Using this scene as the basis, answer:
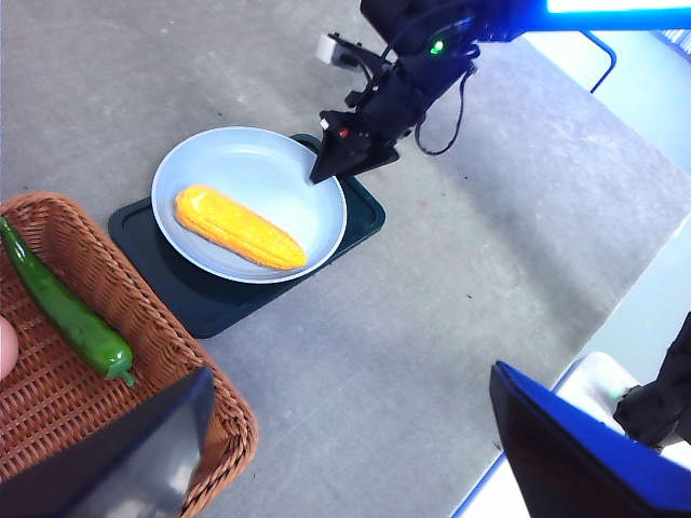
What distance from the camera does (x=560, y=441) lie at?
87 millimetres

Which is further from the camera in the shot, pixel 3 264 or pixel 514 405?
pixel 3 264

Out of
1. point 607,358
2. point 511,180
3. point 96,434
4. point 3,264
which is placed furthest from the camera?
point 511,180

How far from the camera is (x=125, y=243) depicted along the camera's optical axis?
48.5 centimetres

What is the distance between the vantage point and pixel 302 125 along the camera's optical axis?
0.649 meters

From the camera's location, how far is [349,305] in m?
0.523

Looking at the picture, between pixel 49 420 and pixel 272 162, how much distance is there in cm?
35.1

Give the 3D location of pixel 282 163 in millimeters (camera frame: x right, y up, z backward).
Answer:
(-87, 117, -595)

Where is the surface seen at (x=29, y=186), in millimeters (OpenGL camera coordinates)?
(-326, 74, -496)

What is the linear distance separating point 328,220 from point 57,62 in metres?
0.381

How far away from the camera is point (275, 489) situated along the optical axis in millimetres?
410

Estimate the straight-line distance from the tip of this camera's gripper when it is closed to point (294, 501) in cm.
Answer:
33.7

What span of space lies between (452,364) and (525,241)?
0.222 meters

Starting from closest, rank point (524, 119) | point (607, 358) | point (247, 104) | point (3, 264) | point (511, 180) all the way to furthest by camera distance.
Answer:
point (3, 264) < point (607, 358) < point (247, 104) < point (511, 180) < point (524, 119)

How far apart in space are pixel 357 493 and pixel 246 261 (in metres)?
0.247

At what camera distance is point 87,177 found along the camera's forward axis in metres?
0.520

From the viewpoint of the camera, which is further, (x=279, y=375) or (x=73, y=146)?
(x=73, y=146)

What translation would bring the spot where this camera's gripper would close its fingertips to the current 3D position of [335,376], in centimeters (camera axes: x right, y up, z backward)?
(-1.9, -8.4, -35.3)

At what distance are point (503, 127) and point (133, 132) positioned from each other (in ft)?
1.732

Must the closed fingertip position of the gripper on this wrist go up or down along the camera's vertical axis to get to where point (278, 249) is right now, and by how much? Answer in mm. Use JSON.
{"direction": "up", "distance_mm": 40}

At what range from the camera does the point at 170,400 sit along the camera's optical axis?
0.332ft

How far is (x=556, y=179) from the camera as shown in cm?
73.2

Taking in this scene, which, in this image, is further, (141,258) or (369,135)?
(369,135)

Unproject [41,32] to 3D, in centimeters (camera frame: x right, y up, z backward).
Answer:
(-38.8, 28.2, -60.9)

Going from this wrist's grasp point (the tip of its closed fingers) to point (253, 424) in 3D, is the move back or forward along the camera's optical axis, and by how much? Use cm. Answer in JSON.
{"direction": "forward", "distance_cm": 24.7}

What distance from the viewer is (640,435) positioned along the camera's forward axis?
1.679 feet

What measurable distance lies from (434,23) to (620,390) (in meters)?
0.444
